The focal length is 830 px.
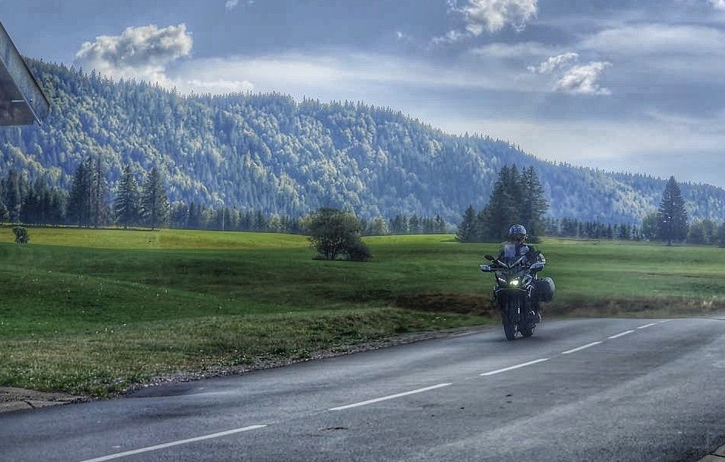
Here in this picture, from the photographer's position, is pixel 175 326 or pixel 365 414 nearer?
pixel 365 414

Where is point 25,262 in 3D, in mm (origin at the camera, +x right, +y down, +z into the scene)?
(-30256, 2866, 74411)

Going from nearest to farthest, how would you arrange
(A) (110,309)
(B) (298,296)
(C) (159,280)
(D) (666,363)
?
1. (D) (666,363)
2. (A) (110,309)
3. (B) (298,296)
4. (C) (159,280)

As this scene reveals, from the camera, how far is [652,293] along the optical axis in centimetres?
4941

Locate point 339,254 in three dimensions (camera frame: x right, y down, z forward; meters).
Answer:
(-2.12, 2.20, 77.73)

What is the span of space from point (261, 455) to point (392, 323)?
2306 cm

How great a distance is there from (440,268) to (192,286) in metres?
22.8

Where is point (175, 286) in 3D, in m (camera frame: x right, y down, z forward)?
(-14.10, 4.22, 62.73)

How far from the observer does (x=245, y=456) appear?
7.40 meters

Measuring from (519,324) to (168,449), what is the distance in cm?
1401

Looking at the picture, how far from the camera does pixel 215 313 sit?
4548 cm

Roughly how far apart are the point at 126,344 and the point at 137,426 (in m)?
11.5

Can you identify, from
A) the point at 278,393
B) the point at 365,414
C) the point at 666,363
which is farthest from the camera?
the point at 666,363

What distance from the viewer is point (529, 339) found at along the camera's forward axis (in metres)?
20.6

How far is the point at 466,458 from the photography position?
23.6ft

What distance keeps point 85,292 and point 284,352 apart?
109 feet

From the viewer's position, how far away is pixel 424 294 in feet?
167

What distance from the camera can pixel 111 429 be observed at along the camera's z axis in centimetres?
900

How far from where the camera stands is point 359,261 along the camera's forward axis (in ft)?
252

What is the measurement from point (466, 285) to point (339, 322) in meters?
31.1

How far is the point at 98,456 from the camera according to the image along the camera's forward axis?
745cm

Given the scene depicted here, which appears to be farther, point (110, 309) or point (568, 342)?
point (110, 309)

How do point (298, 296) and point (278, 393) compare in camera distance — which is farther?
point (298, 296)
